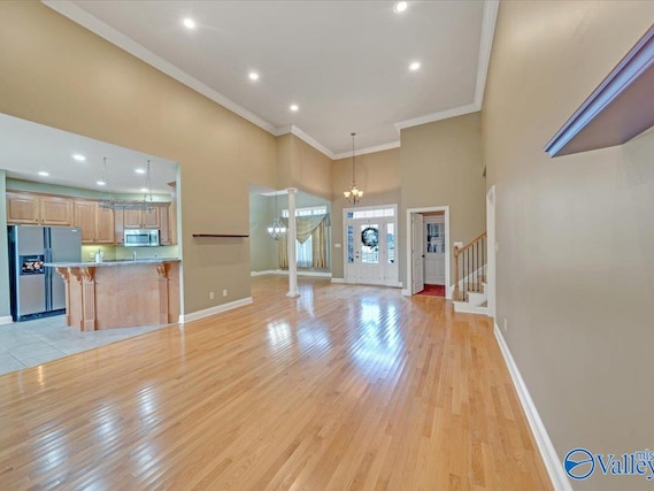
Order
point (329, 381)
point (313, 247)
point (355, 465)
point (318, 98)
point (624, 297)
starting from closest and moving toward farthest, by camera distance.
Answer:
point (624, 297), point (355, 465), point (329, 381), point (318, 98), point (313, 247)

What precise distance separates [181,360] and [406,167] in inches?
250

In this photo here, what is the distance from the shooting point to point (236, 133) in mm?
5735

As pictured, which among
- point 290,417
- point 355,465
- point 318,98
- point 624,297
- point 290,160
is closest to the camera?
point 624,297

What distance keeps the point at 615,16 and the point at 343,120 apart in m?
5.92

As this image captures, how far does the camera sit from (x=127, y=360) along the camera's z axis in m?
3.20

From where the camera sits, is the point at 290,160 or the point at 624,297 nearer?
the point at 624,297

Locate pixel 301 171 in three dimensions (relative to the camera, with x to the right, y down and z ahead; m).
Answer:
(-0.72, -2.01, 7.30)

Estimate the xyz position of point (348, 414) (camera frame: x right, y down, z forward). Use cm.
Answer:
(17, 138, 221)

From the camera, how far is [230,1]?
3218mm

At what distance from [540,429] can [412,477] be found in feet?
3.26

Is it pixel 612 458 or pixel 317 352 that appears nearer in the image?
pixel 612 458

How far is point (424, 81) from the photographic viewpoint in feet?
16.8

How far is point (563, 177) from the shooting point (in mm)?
1599

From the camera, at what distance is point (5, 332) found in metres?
4.17

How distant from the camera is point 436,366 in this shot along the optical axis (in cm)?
307

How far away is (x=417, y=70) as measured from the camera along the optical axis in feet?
15.7

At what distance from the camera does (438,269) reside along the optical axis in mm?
8595

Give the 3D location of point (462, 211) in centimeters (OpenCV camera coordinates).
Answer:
(309, -80, 636)

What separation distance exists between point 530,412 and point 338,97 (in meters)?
5.62

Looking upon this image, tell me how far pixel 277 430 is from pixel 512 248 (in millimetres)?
2830

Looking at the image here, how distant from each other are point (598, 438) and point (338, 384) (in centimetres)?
187

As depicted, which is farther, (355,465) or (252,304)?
(252,304)
